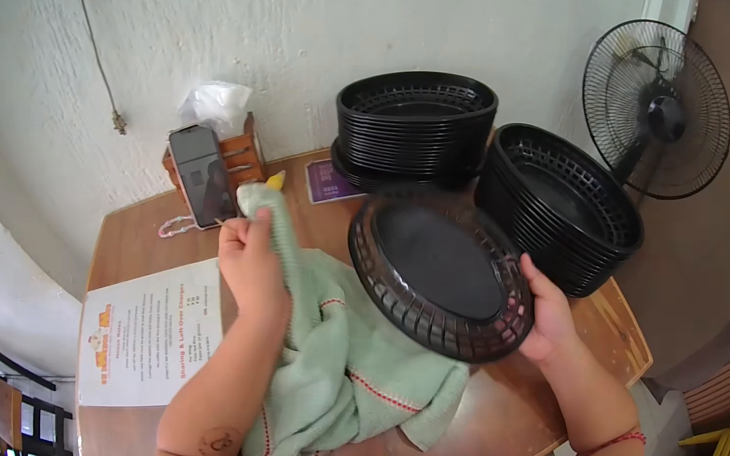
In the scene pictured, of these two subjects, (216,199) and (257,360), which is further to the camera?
(216,199)

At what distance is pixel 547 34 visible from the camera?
18.00 inches

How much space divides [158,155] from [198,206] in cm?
15.4

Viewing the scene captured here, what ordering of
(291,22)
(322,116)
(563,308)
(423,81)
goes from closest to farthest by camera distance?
(563,308), (291,22), (423,81), (322,116)

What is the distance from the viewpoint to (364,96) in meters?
0.445

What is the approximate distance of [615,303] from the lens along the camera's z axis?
0.344 m

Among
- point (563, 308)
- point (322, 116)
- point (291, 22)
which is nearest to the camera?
point (563, 308)

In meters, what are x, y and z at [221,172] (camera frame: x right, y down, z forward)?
(-0.211, -0.083, 0.404)

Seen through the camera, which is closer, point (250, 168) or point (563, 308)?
point (563, 308)

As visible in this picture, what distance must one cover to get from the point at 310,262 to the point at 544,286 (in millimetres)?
264

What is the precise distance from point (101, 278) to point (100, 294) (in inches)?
1.34

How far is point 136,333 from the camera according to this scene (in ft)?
1.069

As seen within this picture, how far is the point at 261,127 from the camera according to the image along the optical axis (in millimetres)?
491

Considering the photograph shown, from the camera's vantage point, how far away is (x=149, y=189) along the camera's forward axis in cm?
49.2

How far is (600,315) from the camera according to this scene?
13.21 inches

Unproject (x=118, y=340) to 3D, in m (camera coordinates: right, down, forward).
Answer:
(-0.368, 0.164, 0.314)

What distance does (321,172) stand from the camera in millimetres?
513

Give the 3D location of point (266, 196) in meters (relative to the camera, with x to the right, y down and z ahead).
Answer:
(-0.099, -0.032, 0.293)

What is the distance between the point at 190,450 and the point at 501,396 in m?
0.334

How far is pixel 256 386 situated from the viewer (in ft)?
0.774

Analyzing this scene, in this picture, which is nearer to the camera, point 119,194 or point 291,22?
point 291,22

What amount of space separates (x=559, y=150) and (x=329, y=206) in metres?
0.358

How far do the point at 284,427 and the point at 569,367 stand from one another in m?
0.291
